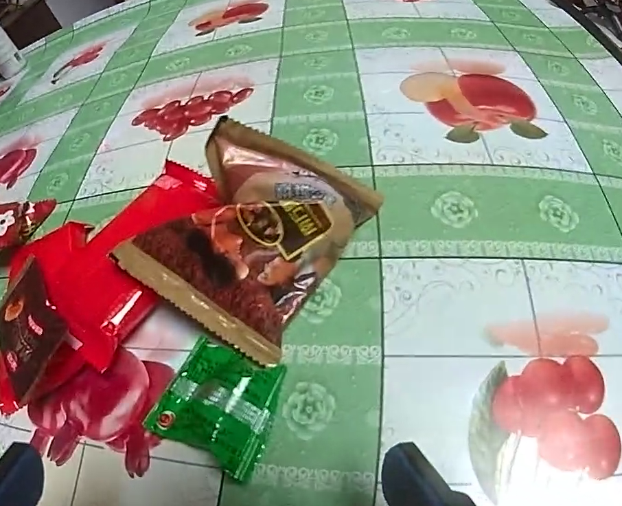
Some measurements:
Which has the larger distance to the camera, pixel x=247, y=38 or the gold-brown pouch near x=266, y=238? pixel x=247, y=38
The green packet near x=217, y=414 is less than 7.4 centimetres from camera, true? no
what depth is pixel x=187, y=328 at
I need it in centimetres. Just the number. 18.3
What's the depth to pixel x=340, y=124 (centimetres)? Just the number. 25.1
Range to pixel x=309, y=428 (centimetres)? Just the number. 15.0
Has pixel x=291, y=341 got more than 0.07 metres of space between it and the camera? yes
